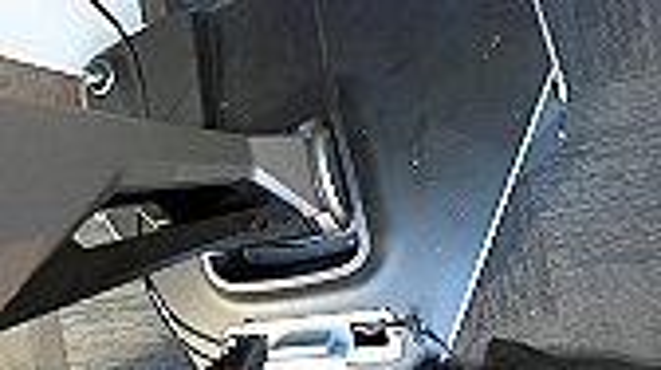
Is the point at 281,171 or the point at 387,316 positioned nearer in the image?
the point at 281,171

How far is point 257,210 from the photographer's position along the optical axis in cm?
27.4

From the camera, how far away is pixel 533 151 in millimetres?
389

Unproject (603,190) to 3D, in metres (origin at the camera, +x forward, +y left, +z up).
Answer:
(0.596, -0.494, -0.005)

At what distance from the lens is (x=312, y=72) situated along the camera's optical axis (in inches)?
18.54

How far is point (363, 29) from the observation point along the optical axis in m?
0.422

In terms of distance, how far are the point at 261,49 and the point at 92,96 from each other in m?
0.298

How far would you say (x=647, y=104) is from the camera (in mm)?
572

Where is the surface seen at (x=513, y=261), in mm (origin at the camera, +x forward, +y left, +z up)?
(648, -365, -140)

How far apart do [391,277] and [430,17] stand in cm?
30.3

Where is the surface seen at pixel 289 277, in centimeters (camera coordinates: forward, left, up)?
(41.3, 3.8, -10.8)

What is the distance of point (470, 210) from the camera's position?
0.370 m

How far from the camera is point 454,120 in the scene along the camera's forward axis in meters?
0.381

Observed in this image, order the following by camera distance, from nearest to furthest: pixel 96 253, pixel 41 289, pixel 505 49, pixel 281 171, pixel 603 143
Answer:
pixel 41 289
pixel 96 253
pixel 281 171
pixel 505 49
pixel 603 143

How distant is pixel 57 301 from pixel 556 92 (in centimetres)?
43.9

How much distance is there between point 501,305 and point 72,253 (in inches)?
28.08

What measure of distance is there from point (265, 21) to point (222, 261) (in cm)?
35.6

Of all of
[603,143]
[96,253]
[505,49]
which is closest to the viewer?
[96,253]

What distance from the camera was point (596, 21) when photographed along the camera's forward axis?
580 millimetres

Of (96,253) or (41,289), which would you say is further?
(96,253)

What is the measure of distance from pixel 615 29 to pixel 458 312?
569 millimetres

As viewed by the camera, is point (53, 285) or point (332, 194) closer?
point (53, 285)

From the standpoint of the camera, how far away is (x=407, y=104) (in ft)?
1.309
